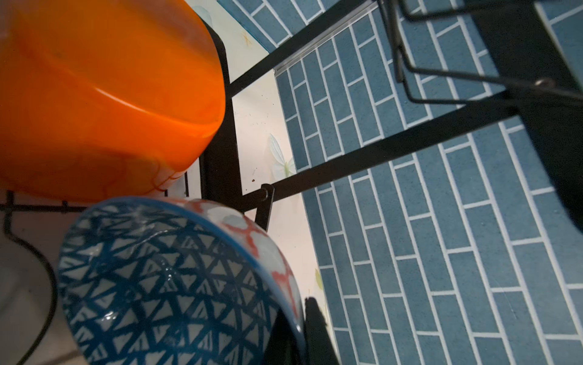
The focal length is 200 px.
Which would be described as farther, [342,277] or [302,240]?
[342,277]

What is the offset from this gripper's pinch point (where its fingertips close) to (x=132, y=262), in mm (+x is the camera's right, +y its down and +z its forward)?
(-90, -13, 20)

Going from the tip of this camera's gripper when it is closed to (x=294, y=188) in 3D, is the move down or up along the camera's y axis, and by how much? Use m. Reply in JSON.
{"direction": "up", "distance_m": 0.052}

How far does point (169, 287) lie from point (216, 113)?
4.09 inches

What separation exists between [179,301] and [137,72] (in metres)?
0.120

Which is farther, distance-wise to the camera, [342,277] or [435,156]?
[342,277]

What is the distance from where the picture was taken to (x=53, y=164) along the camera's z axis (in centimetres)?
9.3

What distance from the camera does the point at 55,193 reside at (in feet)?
0.354

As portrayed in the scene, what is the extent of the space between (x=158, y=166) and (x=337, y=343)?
1.594 feet

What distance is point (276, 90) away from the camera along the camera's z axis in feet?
1.438

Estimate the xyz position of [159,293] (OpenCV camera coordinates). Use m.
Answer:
(-0.084, 0.058, 0.125)

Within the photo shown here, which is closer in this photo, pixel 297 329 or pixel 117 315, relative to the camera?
pixel 297 329

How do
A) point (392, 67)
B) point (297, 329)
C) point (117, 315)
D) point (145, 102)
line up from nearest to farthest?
point (297, 329) < point (145, 102) < point (117, 315) < point (392, 67)

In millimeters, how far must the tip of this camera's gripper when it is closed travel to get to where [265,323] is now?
34

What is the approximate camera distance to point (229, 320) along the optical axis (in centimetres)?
12.8

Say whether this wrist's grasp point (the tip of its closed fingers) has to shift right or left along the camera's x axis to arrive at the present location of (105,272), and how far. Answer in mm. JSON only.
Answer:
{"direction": "left", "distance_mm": 98}

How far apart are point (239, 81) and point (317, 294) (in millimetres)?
335

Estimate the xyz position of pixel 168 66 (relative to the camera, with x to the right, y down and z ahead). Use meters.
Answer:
(-0.061, -0.055, 0.098)

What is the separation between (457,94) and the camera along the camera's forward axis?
1.133ft

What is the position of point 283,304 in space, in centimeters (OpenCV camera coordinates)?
(-0.4, 3.4, 6.5)

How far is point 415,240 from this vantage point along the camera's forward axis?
371 mm

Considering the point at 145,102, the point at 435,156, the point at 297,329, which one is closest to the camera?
the point at 297,329

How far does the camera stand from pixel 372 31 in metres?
0.416

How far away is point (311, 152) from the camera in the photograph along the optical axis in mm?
482

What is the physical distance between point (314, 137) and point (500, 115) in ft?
1.322

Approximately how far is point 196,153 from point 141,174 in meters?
0.033

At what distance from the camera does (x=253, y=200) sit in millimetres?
146
